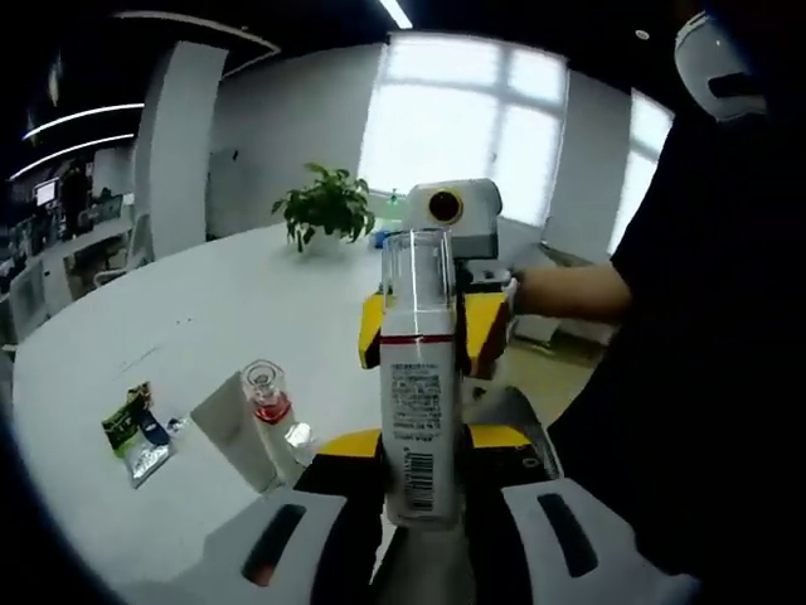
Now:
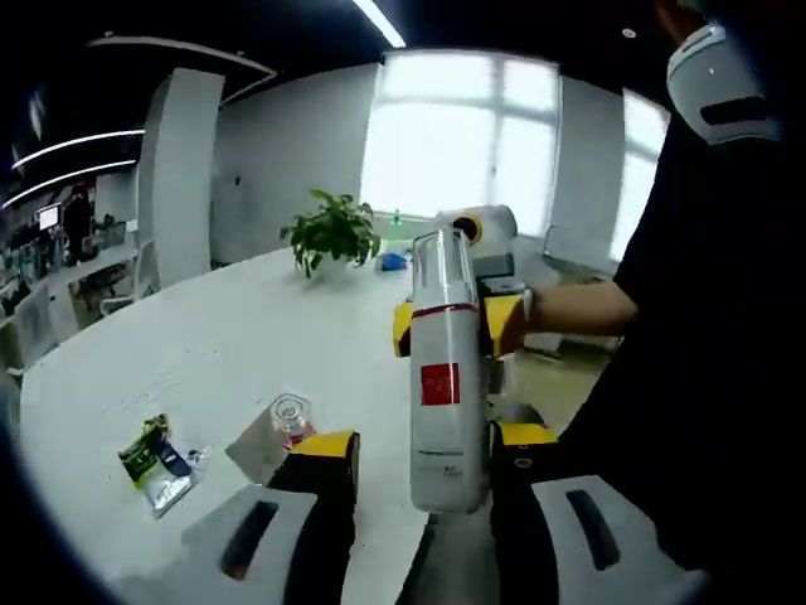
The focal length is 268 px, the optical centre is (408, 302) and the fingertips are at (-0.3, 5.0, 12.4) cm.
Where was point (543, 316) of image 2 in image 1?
[533, 297]
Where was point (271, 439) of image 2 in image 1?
[242, 407]
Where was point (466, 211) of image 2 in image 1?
[446, 185]
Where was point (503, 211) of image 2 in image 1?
[488, 186]
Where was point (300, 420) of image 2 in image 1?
[273, 388]
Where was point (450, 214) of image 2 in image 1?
[427, 188]
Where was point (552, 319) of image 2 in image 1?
[543, 300]
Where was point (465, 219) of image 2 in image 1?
[445, 195]
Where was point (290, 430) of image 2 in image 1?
[263, 399]
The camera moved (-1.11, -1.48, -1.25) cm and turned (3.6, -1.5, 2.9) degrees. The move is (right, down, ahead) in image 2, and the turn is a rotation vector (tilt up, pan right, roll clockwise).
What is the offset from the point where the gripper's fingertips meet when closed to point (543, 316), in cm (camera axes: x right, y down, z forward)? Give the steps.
In image 1: (533, 297)
Lens distortion: too large to triangulate
Depth by eye ≈ 30.6 cm
Right of the camera ≈ 16.9 cm
Down from the camera ≈ 1.8 cm
From the fingertips = (right, down, depth) - fingertips = (16.9, 1.8, 30.6) - (-0.3, 5.0, 12.4) = (17.2, -3.2, 18.2) cm
Between the fingers? no
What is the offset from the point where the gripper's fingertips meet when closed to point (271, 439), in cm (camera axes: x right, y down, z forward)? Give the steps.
In image 1: (242, 407)
Lens distortion: too large to triangulate
Depth by eye ≈ 19.1 cm
Right of the camera ≈ -12.1 cm
Down from the camera ≈ 12.0 cm
From the fingertips = (right, down, depth) - fingertips = (-12.1, 12.0, 19.1) - (-0.3, 5.0, 12.4) = (-11.8, 7.0, 6.7) cm
Between the fingers? no
